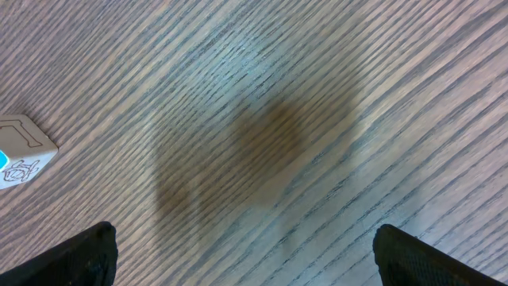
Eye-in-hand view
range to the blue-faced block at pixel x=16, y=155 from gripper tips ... 0.14 metres
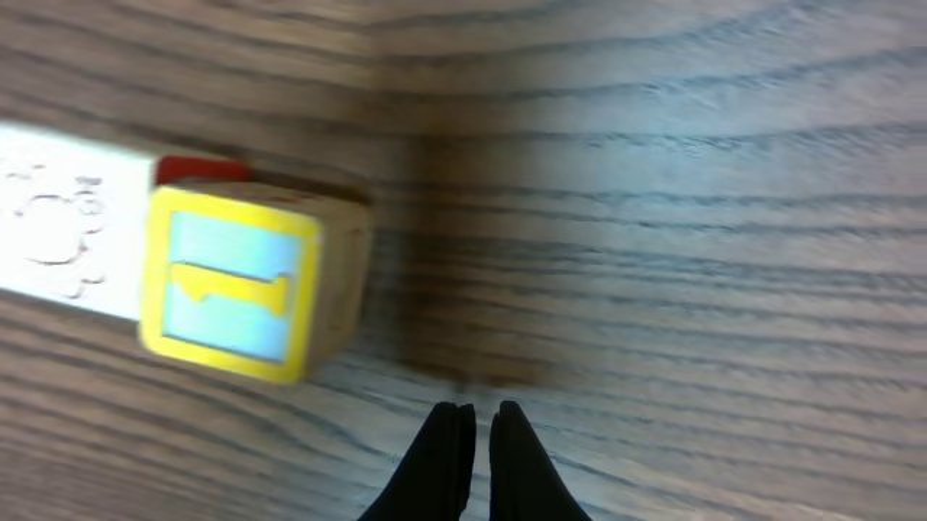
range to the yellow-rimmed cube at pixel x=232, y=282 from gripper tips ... 0.05 metres
